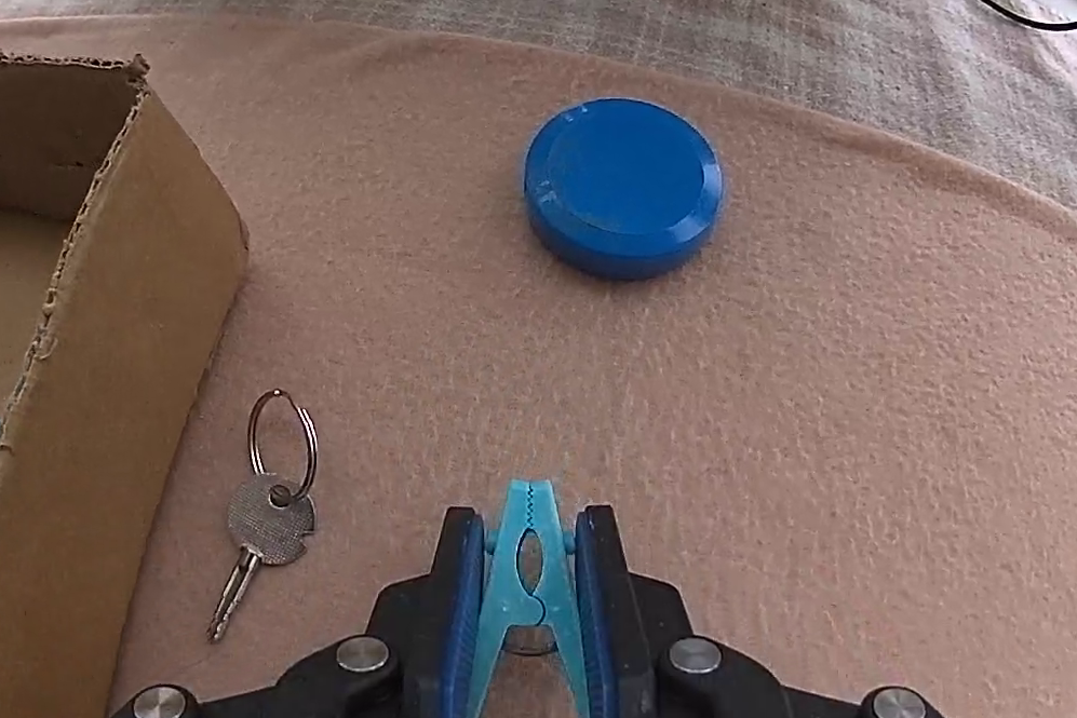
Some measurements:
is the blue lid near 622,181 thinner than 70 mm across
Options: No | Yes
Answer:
Yes
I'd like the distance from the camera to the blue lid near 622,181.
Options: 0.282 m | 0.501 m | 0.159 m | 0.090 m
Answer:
0.159 m
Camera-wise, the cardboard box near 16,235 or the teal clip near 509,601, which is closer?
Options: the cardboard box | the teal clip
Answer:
the teal clip
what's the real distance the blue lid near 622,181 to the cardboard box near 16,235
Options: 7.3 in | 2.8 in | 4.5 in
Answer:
7.3 in
